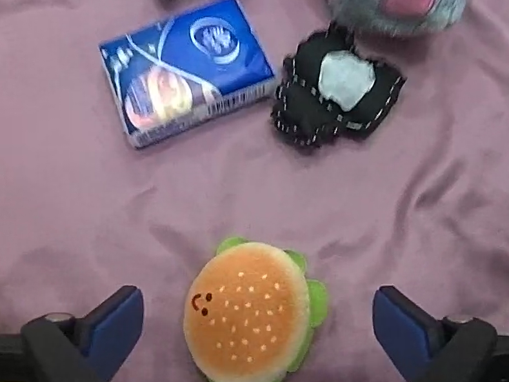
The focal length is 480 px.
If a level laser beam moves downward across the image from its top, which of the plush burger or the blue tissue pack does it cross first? The blue tissue pack.
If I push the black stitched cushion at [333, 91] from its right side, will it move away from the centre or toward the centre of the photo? Toward the centre.
